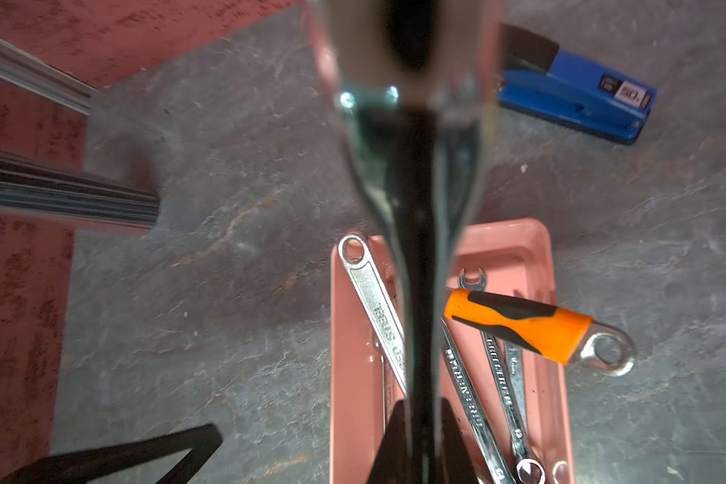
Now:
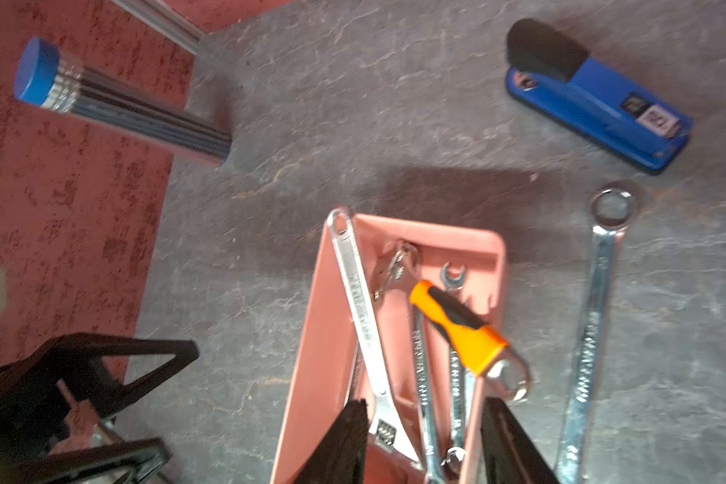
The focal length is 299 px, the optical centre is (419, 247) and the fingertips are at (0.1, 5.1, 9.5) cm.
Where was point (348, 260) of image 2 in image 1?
[368, 290]
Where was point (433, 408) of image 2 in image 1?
[489, 426]
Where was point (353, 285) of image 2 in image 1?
[379, 316]
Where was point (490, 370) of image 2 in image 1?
[581, 352]
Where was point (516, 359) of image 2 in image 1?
[610, 329]
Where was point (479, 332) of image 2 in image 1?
[555, 318]
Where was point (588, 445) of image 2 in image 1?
[647, 407]
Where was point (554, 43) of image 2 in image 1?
[528, 40]
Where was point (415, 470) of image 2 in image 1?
out of view
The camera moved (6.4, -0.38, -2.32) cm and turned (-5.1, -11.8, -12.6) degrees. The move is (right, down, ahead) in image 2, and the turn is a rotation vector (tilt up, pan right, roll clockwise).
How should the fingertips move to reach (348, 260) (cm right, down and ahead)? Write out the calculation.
In image 1: (368, 290)
Lens distortion: small
Without the rotation = (368, 290) rotated by (5.1, 11.8, 12.6) degrees = (425, 258)
Parallax in x = 425 − 348 = 77 px
Pixels from centre = 425 − 419 = 6 px
Depth = (focal length × move right − pixels from centre × move ahead) / parallax = (299 × 6.4 − 6 × (-2.32)) / 77 = (1913.6 − (-13.92)) / 77 = 1927.52 / 77 = 25.0 cm
Right of the camera = (x − centre x) × depth / focal length = (348 − 419) × 25.0 / 299 = -5.9 cm
Down from the camera = (y − centre y) × depth / focal length = (260 − 247) × 25.0 / 299 = 1.1 cm
Offset = (right, down, depth) − fingertips = (-5.9, 1.1, 25.0) − (0.1, 5.1, 9.5) = (-6.0, -4.0, 15.5) cm
Is that point where the fingertips would close? no
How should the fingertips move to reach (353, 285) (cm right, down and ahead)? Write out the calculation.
In image 1: (379, 316)
Lens distortion: small
Without the rotation = (379, 316) rotated by (5.1, 11.8, 12.6) degrees = (430, 285)
Parallax in x = 430 − 353 = 77 px
Pixels from centre = 430 − 419 = 11 px
Depth = (focal length × move right − pixels from centre × move ahead) / parallax = (299 × 6.4 − 11 × (-2.32)) / 77 = (1913.6 − (-25.52)) / 77 = 1939.12 / 77 = 25.2 cm
Right of the camera ≈ -5.6 cm
Down from the camera ≈ 3.0 cm
Offset = (right, down, depth) − fingertips = (-5.6, 3.0, 25.2) − (0.1, 5.1, 9.5) = (-5.7, -2.1, 15.7) cm
Is that point where the fingertips would close? no
